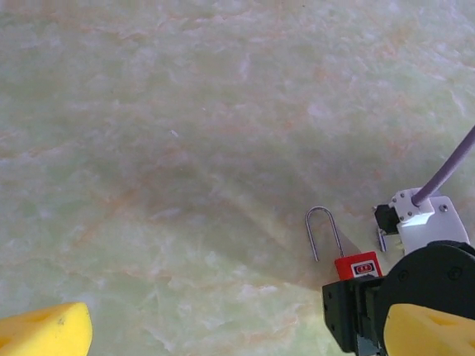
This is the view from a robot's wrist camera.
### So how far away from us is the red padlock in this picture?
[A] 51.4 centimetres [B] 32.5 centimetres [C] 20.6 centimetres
[B]

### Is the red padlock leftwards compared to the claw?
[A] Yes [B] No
[B]

